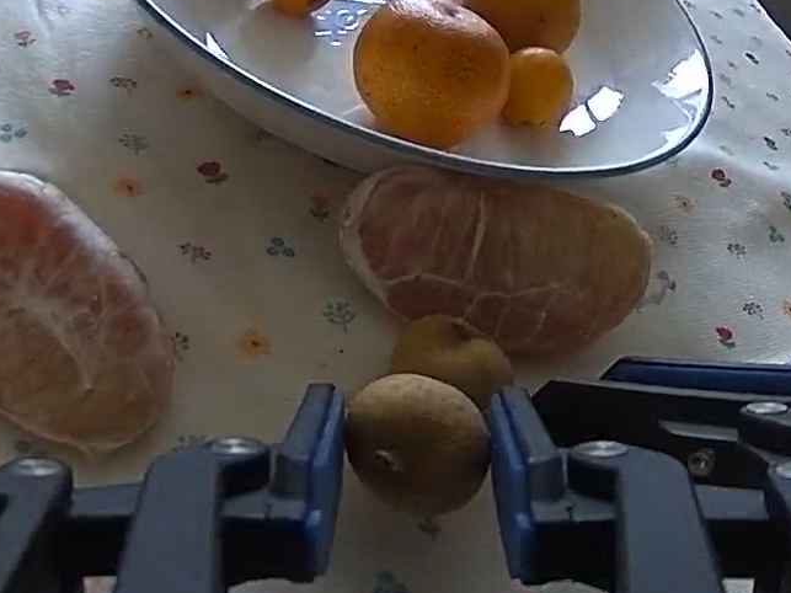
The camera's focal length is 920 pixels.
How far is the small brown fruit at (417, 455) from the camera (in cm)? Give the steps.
True size ~ 2.3 cm
Edges: (417, 374), (417, 516)
Size in pixels = 516 - 374 = 142 px
Distance = focal length * true size / size in pixels = 920 * 2.3 / 142 = 14.9 cm
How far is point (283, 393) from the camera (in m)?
0.190
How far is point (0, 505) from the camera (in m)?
0.085
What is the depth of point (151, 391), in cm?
16.7
